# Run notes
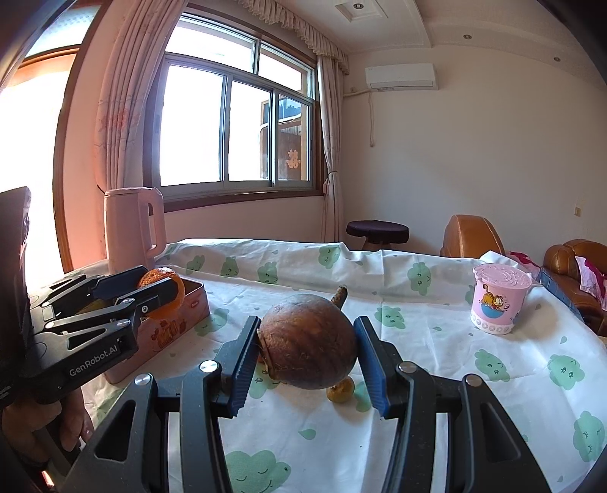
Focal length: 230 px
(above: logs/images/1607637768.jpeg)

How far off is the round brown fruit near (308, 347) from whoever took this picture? 89 millimeters
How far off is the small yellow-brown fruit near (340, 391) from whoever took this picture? 177 millimeters
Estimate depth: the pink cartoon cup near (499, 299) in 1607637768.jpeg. 235 millimeters
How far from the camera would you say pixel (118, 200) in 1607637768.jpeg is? 390 millimeters
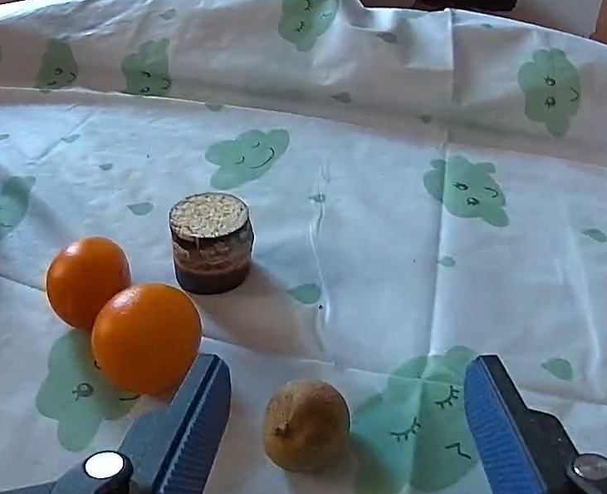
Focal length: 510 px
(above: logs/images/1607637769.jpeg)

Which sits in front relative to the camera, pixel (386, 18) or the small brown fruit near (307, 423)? The small brown fruit near (307, 423)
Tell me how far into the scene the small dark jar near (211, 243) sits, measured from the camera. 190 millimeters
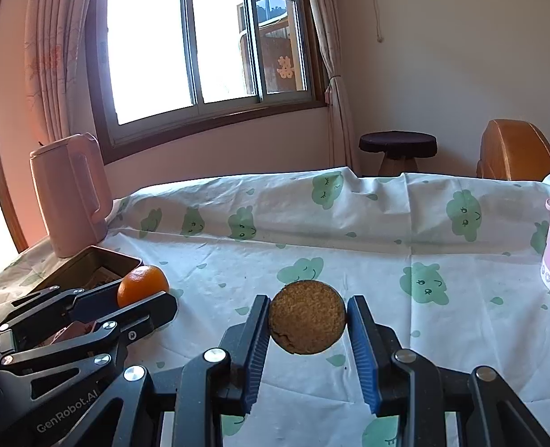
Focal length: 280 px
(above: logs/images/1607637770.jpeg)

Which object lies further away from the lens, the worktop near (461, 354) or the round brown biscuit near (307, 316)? The worktop
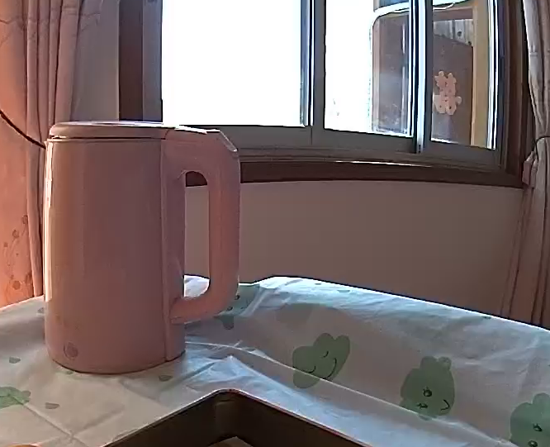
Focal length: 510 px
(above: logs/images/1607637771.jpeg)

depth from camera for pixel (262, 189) 1372 millimeters
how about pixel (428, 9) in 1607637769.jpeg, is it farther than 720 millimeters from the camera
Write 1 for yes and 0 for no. 1
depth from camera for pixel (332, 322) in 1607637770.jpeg 104 millimeters
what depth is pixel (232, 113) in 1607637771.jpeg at 1418 millimeters
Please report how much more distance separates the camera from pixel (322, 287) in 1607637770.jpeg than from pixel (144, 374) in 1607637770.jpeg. 43 millimeters
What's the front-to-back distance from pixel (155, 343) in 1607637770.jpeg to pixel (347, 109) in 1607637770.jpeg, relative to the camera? 1918 millimeters
